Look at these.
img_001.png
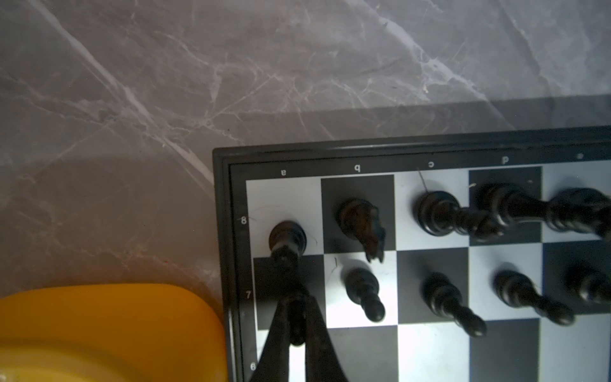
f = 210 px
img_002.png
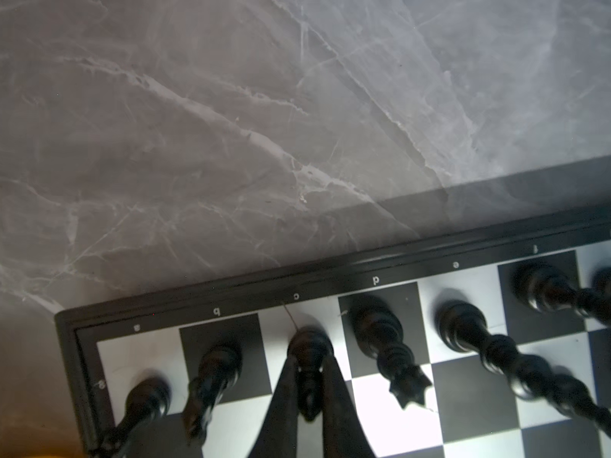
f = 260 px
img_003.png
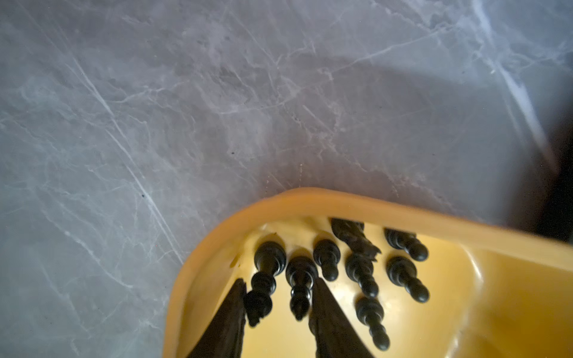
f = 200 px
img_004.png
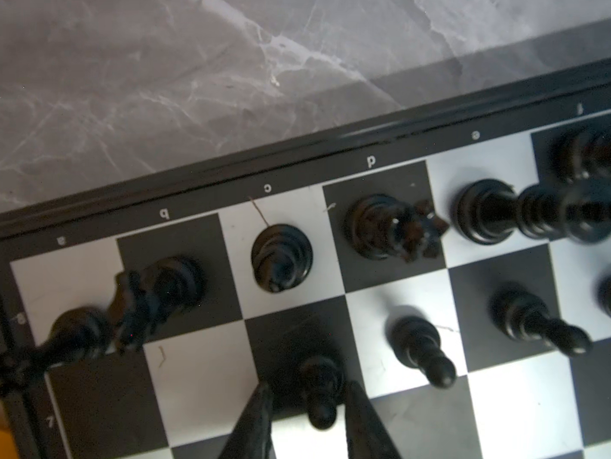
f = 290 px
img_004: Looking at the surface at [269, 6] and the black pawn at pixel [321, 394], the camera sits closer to the black pawn at pixel [321, 394].
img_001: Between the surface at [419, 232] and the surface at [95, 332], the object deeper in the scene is the surface at [419, 232].
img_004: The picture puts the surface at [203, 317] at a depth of 0.100 m.
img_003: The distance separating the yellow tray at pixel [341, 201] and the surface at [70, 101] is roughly 0.181 m.
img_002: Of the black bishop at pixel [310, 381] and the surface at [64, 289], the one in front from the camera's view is the black bishop at pixel [310, 381].
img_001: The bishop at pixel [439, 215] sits 0.092 m from the camera.
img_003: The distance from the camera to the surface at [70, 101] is 0.132 m.
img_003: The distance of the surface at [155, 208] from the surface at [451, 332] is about 0.200 m.
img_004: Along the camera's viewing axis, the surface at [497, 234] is 0.087 m out.
